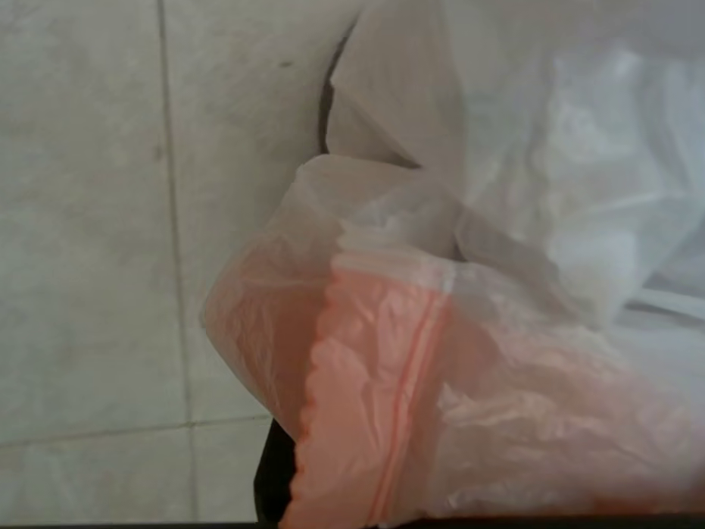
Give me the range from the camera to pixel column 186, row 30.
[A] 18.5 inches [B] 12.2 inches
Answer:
[B] 12.2 inches
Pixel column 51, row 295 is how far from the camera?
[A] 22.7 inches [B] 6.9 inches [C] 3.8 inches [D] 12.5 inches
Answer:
[D] 12.5 inches
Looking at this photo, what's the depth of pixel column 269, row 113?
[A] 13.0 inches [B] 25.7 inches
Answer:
[A] 13.0 inches
